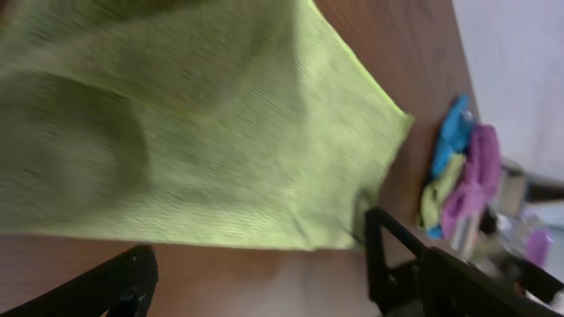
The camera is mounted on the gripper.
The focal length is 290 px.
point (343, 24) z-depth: 23.1 cm.
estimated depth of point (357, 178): 29.2 cm.
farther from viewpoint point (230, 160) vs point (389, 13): Point (389, 13).
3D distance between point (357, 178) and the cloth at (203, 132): 18.3 cm.
